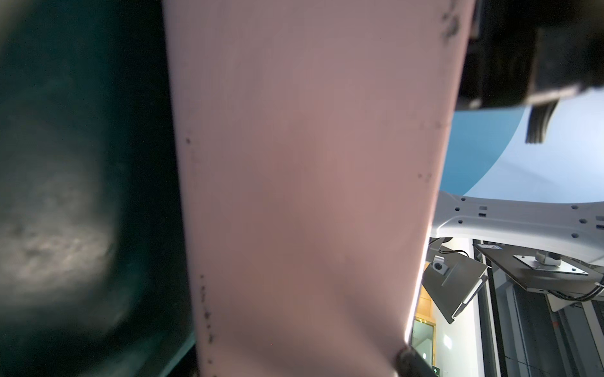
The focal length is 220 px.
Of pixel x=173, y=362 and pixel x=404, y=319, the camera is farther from pixel x=173, y=362.
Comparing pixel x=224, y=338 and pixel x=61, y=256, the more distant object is pixel x=224, y=338.
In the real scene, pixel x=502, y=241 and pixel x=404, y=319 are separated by 0.384 m, point to point.
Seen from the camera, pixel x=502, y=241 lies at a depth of 0.331 m.
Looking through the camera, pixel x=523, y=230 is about 0.313 m away.
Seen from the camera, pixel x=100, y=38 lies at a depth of 0.045 m.
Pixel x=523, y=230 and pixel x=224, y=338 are 0.425 m apart.
